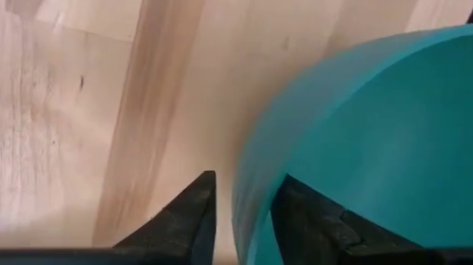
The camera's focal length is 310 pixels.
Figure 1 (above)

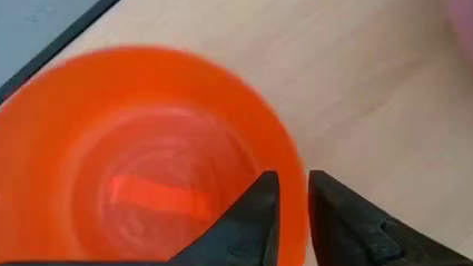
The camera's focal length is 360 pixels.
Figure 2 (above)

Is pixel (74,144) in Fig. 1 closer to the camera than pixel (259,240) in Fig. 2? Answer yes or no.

No.

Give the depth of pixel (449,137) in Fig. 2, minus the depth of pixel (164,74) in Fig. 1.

2.1 centimeters.

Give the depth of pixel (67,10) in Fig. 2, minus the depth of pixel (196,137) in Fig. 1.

98.4 centimeters.

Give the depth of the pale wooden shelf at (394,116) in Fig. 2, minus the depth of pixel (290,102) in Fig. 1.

5.3 centimeters.

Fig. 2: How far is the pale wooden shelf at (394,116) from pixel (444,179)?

~3.7 centimeters.

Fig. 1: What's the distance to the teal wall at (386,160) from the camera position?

~16.3 centimeters.

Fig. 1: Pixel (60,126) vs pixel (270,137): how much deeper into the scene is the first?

~2.2 centimeters.

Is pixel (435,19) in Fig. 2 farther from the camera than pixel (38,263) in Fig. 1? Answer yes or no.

Yes.

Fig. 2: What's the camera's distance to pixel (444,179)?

~15.7 centimeters.

